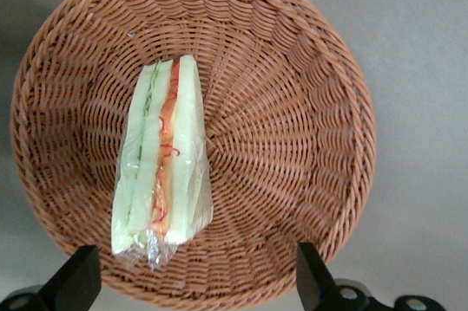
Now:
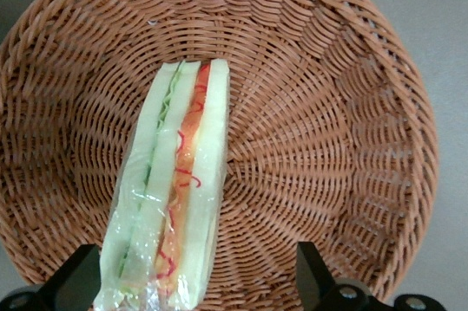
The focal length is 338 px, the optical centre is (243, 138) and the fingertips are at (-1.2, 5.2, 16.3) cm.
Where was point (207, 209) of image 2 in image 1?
[186, 170]
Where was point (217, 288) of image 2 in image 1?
[222, 245]
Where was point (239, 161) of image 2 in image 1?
[218, 136]
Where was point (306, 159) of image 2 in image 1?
[272, 126]
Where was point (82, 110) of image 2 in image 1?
[88, 114]
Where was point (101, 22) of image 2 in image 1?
[90, 41]
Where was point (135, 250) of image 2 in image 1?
[135, 206]
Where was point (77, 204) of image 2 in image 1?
[97, 191]
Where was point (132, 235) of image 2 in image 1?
[132, 195]
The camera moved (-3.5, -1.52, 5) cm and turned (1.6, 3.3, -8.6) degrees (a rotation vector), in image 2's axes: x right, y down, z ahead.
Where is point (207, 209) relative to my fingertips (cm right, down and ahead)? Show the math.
Same point in image 1: (186, 170)
Lens distortion: small
With the camera's turn undone = (186, 170) rotated by (-1.6, -3.3, 8.6) degrees = (161, 169)
Parallax in x = 161 − 207 = -46 px
Pixels from centre = 161 − 243 = -82 px
Depth = (focal length × move right − pixels from centre × move ahead) / parallax = (338 × (-3.5) − (-82) × 5) / (-46) = (-1183 − (-410)) / (-46) = -773 / (-46) = 16.8 cm
Right of the camera = (x − centre x) × depth / focal length = (207 − 243) × 16.8 / 338 = -1.8 cm
Down from the camera = (y − centre y) × depth / focal length = (209 − 138) × 16.8 / 338 = 3.5 cm
From the fingertips = (right, down, depth) − fingertips = (-1.8, 3.5, 16.8) − (-1.2, 5.2, 16.3) = (-0.6, -1.7, 0.5) cm
Between the fingers? maybe
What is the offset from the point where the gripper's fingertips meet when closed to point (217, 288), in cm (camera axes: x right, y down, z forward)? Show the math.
Same point in image 1: (222, 245)
Lens distortion: small
With the camera's turn undone = (222, 245) rotated by (-1.6, -3.3, 8.6) degrees = (185, 250)
Parallax in y = 250 − 288 = -38 px
Pixels from centre = 250 − 138 = 112 px
Depth = (focal length × move down − pixels from centre × move ahead) / parallax = (338 × (-1.52) − 112 × 5) / (-38) = (-513.76 − 560) / (-38) = -1073.76 / (-38) = 28.3 cm
Right of the camera = (x − centre x) × depth / focal length = (217 − 243) × 28.3 / 338 = -2.2 cm
Down from the camera = (y − centre y) × depth / focal length = (288 − 138) × 28.3 / 338 = 12.6 cm
From the fingertips = (right, down, depth) − fingertips = (-2.2, 12.6, 28.3) − (-1.2, 5.2, 16.3) = (-1.0, 7.4, 12.0) cm
Between the fingers? no
